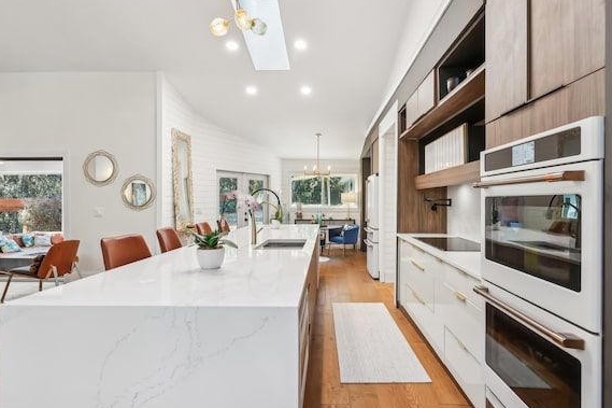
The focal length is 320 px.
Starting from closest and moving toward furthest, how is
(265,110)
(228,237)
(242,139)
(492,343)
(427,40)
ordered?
(492,343)
(427,40)
(228,237)
(265,110)
(242,139)

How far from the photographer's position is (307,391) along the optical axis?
213 cm

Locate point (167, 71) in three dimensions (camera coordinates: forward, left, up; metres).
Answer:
(4.86, 2.07, 1.99)

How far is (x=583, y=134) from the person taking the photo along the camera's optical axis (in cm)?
95

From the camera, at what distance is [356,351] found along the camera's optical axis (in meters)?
2.68

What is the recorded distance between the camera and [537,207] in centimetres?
117

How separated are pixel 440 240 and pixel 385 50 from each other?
2.60 metres

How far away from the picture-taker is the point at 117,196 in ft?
16.2

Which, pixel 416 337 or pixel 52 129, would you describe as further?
pixel 52 129

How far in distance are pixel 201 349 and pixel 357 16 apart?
3.73 m

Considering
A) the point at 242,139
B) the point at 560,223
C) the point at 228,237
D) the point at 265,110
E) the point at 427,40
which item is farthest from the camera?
the point at 242,139

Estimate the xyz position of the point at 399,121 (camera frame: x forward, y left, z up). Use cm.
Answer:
(383, -114, 101)

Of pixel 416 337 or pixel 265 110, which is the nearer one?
pixel 416 337

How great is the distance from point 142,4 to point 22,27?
179 centimetres

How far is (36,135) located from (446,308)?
19.8 ft

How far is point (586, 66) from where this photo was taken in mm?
984

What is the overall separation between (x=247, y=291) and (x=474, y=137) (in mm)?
2109

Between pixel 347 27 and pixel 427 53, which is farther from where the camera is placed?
pixel 347 27

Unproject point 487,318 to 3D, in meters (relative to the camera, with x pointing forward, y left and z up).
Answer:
(1.54, -0.90, -0.56)

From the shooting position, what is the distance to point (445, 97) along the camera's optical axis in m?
2.37

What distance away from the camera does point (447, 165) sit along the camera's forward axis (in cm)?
283

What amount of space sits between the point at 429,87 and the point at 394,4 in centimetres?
135

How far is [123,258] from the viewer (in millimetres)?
2435
